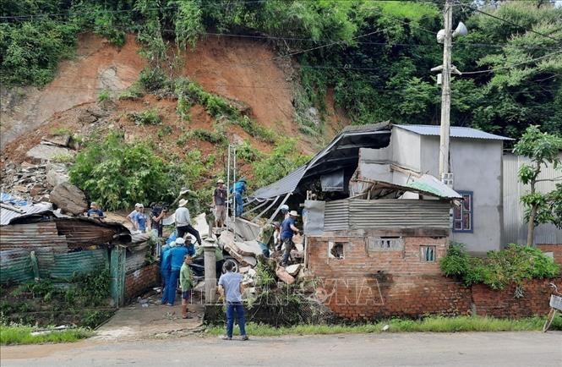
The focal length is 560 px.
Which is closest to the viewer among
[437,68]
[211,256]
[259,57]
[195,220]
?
[211,256]

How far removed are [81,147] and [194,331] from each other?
13580mm

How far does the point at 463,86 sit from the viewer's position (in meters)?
29.7

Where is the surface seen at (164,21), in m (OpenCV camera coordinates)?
(-5.65, -7.84, 26.95)

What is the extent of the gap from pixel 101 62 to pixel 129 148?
322 inches

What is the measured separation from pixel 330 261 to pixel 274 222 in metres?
3.01

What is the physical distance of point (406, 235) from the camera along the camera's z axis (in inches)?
501

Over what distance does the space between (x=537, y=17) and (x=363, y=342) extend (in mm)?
25385

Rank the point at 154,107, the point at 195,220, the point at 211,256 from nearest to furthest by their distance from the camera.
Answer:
1. the point at 211,256
2. the point at 195,220
3. the point at 154,107

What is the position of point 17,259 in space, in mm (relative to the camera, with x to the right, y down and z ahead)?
(-5321, 1526, 11234)

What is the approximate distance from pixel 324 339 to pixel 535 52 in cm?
2327

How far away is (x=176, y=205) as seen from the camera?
19.0 m

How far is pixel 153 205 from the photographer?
17.4 meters

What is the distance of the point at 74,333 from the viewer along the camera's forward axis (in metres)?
10.3

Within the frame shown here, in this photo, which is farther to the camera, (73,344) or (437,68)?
(437,68)

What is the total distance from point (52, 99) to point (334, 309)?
17387 mm

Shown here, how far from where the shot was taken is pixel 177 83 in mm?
25562

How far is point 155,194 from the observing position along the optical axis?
19062 mm

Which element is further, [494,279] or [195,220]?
[195,220]

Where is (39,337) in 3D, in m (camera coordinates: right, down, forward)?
(-4.31, 2.75, 9.92)

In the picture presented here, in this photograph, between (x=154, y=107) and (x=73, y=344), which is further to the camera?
(x=154, y=107)

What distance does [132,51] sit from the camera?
87.7 ft

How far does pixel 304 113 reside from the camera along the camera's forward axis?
2909 cm
